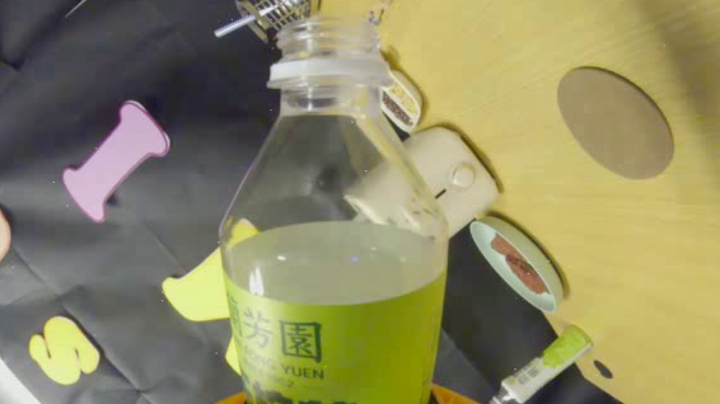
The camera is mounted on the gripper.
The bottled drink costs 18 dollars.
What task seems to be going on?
The gripper seems to be holding or moving an open drink bottle.
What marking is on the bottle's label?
Dark Chinese characters and Latin letters
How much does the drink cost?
The drink costs 18 dollars.
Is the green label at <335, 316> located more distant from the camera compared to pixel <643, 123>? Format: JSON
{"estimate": false}
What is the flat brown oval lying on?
It is on the light wooden surface.
